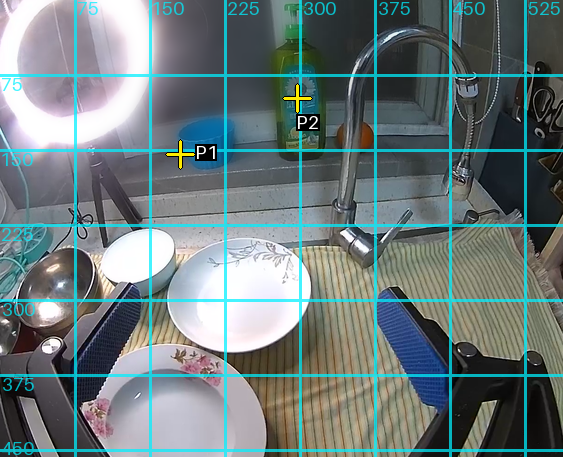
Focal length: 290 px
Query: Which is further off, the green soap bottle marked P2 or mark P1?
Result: mark P1
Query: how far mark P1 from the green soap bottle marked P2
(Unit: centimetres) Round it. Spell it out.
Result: twenty-nine centimetres
